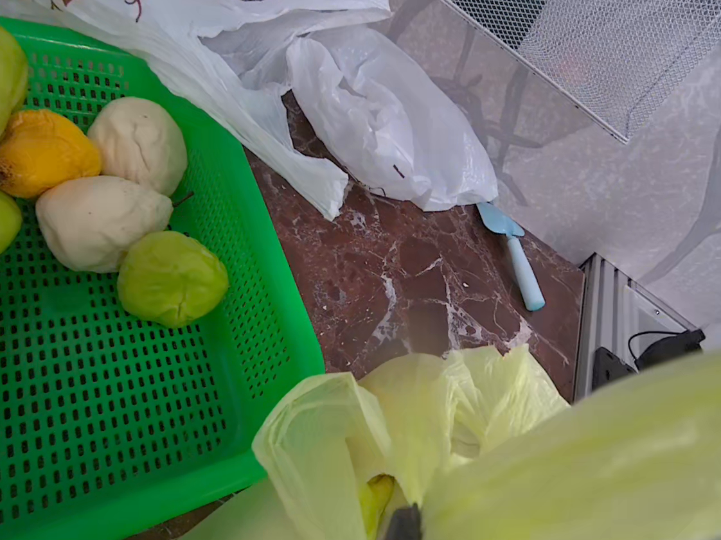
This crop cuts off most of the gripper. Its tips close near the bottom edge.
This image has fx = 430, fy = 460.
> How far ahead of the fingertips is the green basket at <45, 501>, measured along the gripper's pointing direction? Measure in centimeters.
12.0 cm
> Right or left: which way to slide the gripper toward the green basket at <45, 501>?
left
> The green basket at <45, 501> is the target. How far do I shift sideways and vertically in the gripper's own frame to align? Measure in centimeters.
23.5 cm left; 14.5 cm down
